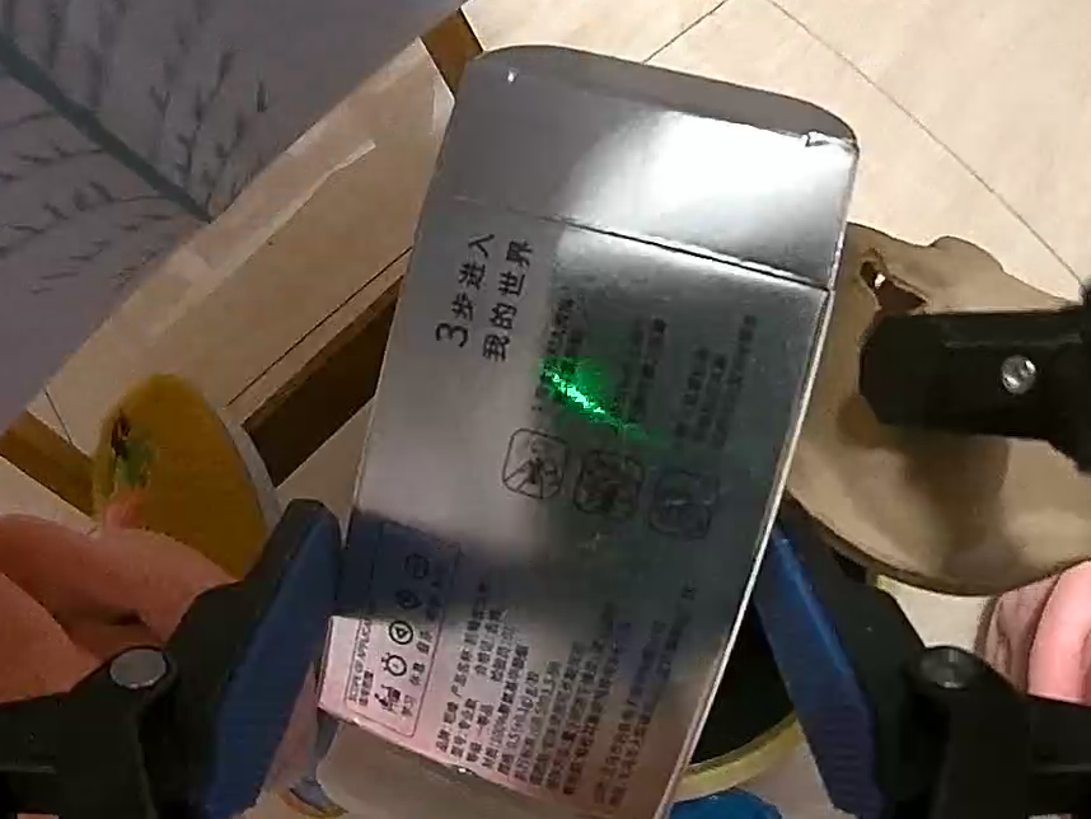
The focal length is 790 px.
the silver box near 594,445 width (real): 5.3 cm
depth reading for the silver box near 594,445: 9.5 cm
